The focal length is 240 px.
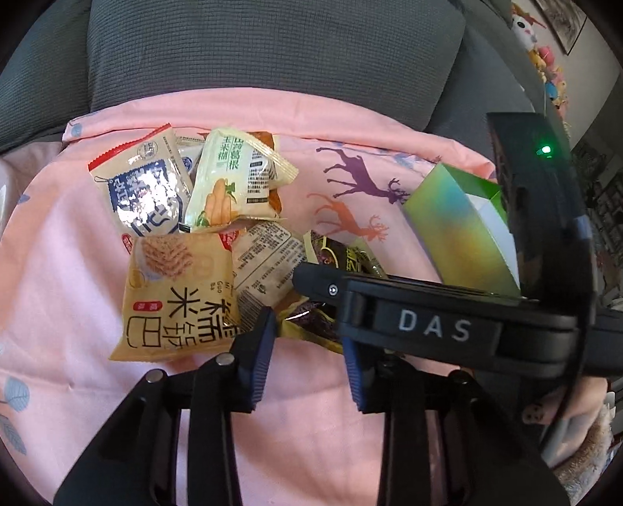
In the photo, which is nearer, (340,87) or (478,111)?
(340,87)

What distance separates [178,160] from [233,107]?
0.17 m

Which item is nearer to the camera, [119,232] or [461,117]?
[119,232]

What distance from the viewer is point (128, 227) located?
0.434ft

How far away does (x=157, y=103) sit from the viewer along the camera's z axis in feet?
0.77

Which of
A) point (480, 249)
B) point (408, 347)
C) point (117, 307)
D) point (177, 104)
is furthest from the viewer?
point (177, 104)

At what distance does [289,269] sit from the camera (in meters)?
0.16

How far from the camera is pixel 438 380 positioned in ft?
0.23

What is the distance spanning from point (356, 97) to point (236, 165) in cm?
28.2

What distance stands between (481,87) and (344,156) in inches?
16.43

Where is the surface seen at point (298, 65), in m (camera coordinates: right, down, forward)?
(-0.018, -0.261, 0.261)

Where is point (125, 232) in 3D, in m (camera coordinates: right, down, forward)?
(-0.129, -0.015, 0.131)

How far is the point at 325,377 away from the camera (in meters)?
0.14

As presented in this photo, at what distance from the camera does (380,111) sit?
355mm

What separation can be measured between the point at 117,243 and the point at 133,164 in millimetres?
65

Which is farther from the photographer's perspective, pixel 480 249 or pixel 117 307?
pixel 480 249

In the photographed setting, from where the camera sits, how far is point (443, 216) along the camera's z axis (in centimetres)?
21.2

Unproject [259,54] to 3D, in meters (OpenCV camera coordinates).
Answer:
(-0.070, -0.265, 0.237)

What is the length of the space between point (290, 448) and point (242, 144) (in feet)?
0.66

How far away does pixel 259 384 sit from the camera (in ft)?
0.26

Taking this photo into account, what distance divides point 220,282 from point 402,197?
9.66 inches

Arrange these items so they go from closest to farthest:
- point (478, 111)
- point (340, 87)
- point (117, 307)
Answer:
point (117, 307), point (340, 87), point (478, 111)

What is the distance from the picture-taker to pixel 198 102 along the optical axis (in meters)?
0.25
